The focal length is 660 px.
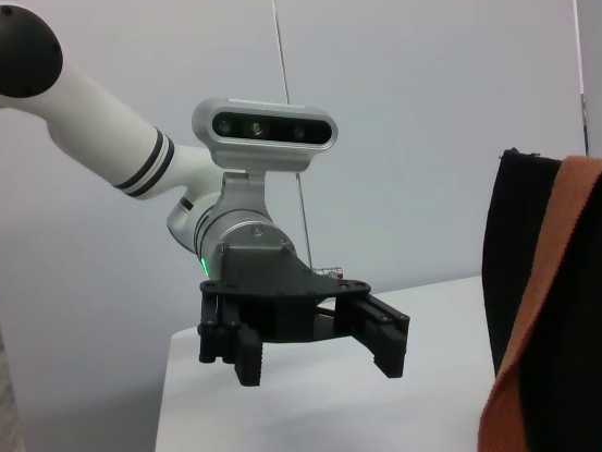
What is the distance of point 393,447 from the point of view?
483 millimetres

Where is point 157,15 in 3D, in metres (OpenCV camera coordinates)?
(-0.161, -0.236, 0.748)

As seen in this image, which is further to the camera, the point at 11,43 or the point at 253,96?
the point at 253,96

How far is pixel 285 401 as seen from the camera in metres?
0.579

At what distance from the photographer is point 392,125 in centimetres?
82.1

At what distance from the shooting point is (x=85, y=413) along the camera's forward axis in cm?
79.0

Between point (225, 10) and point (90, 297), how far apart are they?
36.7 centimetres

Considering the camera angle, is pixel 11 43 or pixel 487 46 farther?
pixel 487 46

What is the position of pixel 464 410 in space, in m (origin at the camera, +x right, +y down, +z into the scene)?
(0.129, 0.146, 0.523)

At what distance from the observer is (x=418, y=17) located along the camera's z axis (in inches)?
31.81

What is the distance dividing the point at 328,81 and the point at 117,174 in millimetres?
353

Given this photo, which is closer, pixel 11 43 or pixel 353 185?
pixel 11 43

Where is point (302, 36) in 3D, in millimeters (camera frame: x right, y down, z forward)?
(1, -224, 779)

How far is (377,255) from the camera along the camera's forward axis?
84.0 cm

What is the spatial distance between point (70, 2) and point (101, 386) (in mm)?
436

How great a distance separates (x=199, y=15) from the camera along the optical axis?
756 millimetres

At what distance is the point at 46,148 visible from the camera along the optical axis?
751 mm

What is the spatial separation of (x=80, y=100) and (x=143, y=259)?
0.339 meters

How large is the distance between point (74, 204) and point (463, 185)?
478mm

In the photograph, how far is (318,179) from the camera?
808mm

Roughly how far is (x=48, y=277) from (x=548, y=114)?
0.651 m
